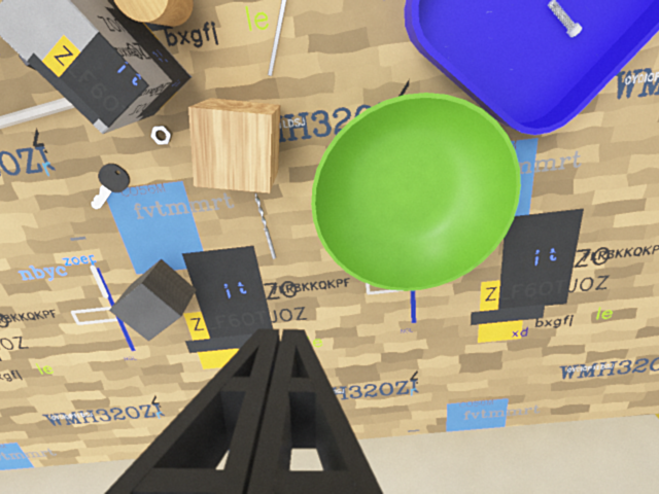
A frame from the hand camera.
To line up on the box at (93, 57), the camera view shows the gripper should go up.
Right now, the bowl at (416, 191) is 27 centimeters from the gripper tips.
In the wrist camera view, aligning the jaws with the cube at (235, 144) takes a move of 6 centimeters to the left and 0 centimeters up.
